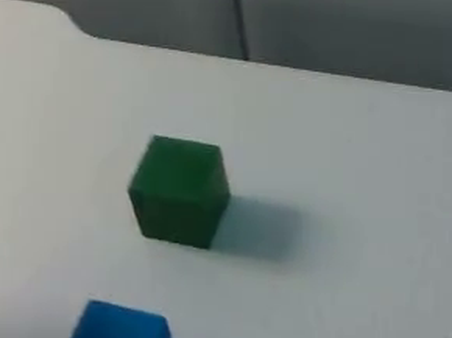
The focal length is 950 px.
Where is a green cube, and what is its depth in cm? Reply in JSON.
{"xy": [180, 189], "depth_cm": 61.5}
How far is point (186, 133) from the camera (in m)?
0.712
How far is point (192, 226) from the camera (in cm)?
62.7
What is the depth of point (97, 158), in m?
0.715
